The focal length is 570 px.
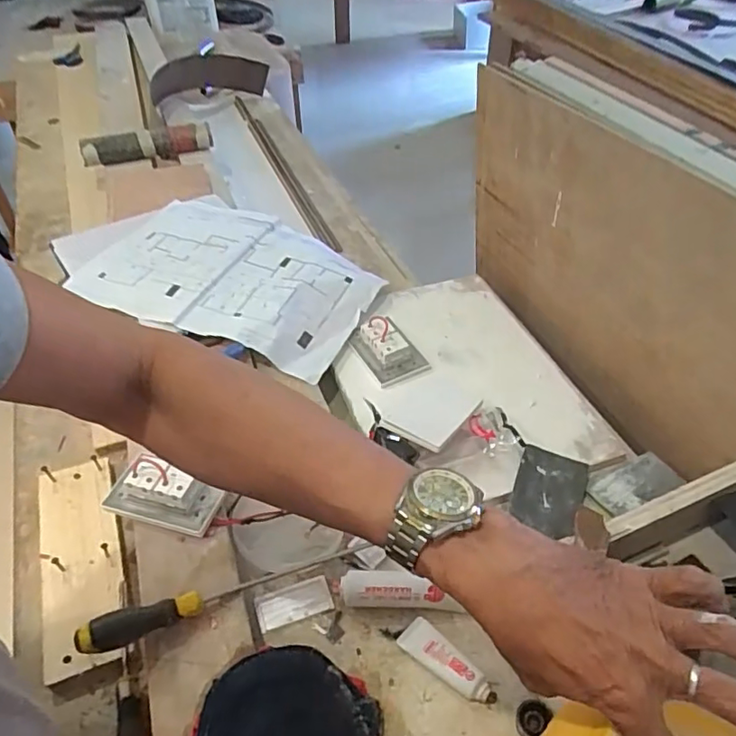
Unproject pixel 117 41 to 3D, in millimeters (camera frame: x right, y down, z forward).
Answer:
(-800, -1041, 1967)

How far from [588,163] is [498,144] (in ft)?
0.655

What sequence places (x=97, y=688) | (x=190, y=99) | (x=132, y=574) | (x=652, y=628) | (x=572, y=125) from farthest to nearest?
1. (x=190, y=99)
2. (x=572, y=125)
3. (x=132, y=574)
4. (x=97, y=688)
5. (x=652, y=628)

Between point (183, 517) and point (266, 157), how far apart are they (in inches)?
43.18

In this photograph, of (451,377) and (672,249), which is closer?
(672,249)

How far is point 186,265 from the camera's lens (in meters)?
0.890

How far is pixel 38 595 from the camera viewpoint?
602mm

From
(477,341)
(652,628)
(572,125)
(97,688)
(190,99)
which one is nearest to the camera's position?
(652,628)

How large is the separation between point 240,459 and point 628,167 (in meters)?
0.561

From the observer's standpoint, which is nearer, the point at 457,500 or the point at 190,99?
the point at 457,500

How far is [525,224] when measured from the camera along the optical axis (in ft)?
2.927

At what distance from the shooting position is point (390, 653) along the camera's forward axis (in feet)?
1.788

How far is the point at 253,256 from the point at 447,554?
0.693 meters

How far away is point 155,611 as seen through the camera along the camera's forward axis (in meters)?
0.513

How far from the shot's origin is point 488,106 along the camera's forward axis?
2.915ft

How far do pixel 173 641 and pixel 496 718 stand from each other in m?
0.305

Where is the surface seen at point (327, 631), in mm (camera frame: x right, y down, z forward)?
(-41, 270, 564)

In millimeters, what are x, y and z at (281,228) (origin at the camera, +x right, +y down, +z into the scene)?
(-142, -227, 979)

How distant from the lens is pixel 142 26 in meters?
1.918

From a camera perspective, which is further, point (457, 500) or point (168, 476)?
point (168, 476)

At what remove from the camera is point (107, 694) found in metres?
0.532

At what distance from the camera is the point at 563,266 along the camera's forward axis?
33.56 inches

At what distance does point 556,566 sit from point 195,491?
406 millimetres
